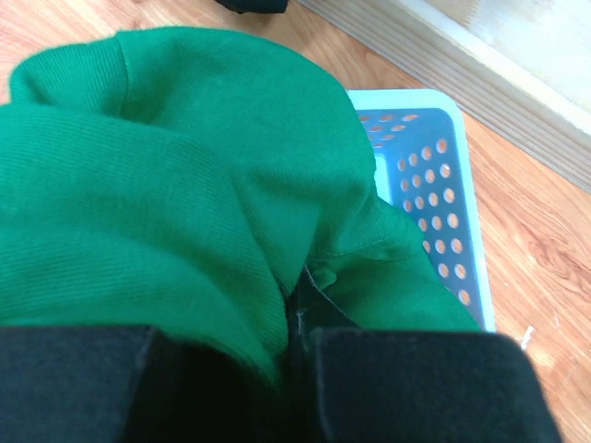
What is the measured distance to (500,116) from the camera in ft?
0.923

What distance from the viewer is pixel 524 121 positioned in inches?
10.75

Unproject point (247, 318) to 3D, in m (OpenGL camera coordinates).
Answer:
(-0.010, -0.021, -0.077)

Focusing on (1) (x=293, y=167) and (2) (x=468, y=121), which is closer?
(1) (x=293, y=167)

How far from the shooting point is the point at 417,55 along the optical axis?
26.8 cm

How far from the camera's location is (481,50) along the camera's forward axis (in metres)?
0.244

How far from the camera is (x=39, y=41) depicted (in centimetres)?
24.5

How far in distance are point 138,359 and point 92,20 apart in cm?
29.6

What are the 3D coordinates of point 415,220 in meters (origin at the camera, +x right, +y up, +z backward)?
(0.084, -0.001, -0.246)

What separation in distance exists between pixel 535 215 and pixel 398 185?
0.439ft

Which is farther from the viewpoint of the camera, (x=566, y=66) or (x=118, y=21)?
(x=566, y=66)

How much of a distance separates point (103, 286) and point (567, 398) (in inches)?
14.45

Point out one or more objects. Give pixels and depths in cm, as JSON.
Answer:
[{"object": "green garment", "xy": [166, 185], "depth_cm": 7.5}, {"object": "blue basket", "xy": [434, 185], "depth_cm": 22.2}]

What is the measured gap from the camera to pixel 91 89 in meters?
0.083

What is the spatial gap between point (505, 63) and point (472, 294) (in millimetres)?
164

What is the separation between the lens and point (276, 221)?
93 mm

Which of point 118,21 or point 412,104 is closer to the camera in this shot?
point 412,104

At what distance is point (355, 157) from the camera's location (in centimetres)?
10.7
